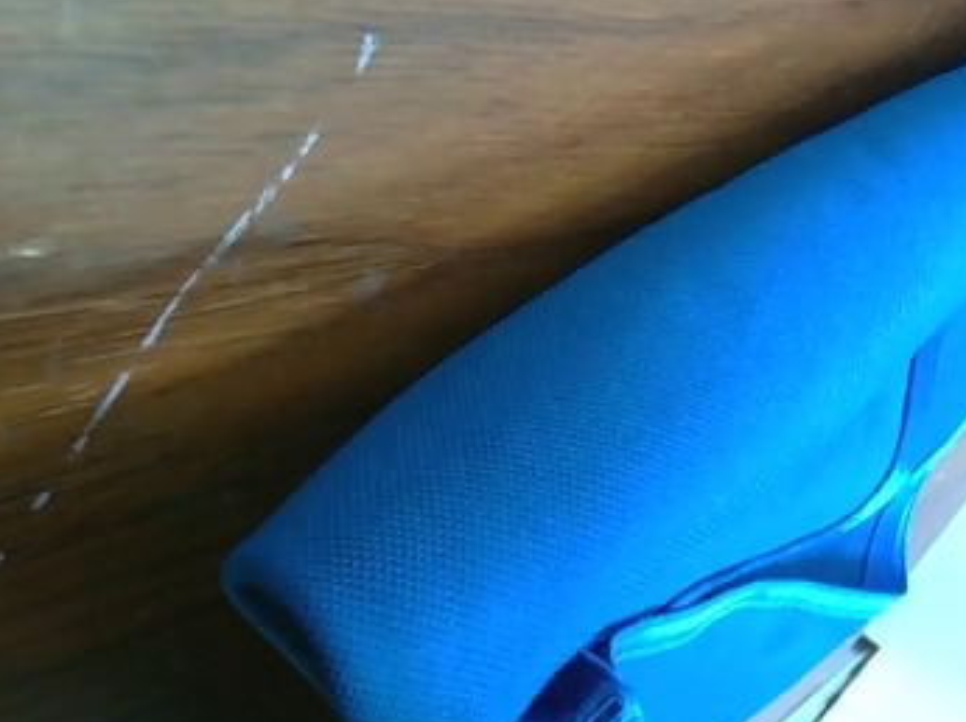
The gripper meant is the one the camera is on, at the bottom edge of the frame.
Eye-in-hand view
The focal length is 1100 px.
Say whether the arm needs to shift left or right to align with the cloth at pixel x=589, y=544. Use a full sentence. Aligning the TCP with the cloth at pixel x=589, y=544 requires a shift to the right.
